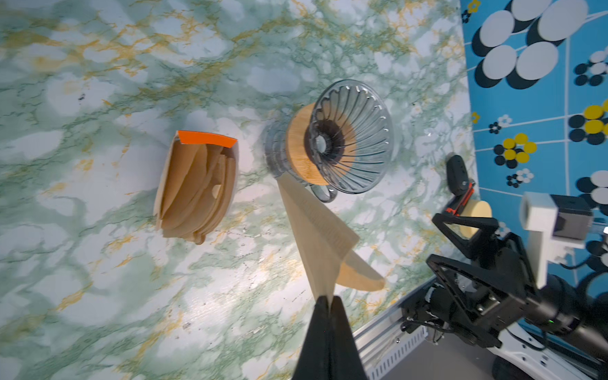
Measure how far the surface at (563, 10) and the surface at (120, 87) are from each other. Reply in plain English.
distance from the surface at (563, 10) to the surface at (120, 87) is roughly 32.7 in
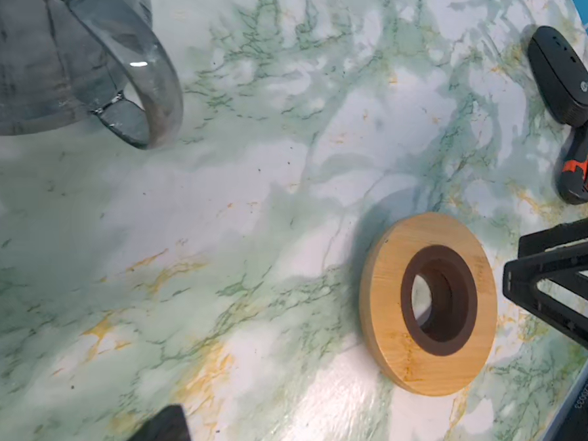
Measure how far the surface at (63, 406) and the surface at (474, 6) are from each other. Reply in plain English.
distance from the surface at (63, 406) to the surface at (474, 6) is roughly 14.7 in
